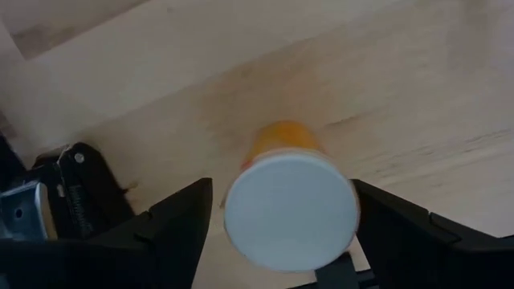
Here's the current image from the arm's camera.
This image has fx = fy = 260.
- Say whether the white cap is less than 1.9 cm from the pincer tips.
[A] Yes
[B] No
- B
